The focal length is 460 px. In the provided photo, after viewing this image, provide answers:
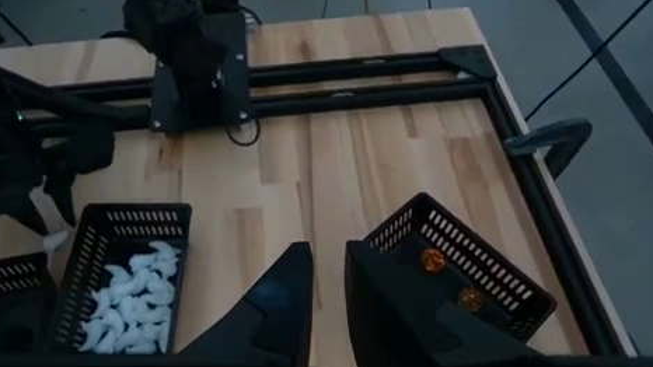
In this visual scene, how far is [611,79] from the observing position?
78.58 inches

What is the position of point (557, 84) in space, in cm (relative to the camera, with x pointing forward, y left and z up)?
(195.6, -93.2, 40.3)

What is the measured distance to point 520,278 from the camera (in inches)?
17.07

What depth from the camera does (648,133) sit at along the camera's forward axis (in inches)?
72.24

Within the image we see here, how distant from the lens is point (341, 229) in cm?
50.6

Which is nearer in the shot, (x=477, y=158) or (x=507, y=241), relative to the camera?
(x=507, y=241)

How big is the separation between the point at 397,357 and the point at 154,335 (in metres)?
0.40

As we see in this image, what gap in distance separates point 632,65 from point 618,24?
10.41 inches

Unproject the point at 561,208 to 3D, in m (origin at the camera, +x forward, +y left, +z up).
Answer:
(0.519, -0.251, -0.027)

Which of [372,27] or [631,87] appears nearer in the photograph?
[372,27]

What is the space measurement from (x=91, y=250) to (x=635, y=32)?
2.47 metres

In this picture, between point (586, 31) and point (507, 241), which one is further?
point (586, 31)

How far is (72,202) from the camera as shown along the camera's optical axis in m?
0.46

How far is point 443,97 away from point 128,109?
40.9cm

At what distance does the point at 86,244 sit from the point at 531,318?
427 mm

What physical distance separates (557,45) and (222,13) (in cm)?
186.5

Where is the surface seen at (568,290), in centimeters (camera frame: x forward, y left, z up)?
(47.5, -23.6, -10.6)

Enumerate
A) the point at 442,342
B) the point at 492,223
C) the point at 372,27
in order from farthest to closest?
the point at 372,27, the point at 492,223, the point at 442,342

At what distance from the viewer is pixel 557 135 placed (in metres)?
0.55

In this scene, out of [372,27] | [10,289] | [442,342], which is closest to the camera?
[442,342]

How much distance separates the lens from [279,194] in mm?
527

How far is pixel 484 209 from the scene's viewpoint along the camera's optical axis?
1.735 ft

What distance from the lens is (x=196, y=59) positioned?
0.48 m
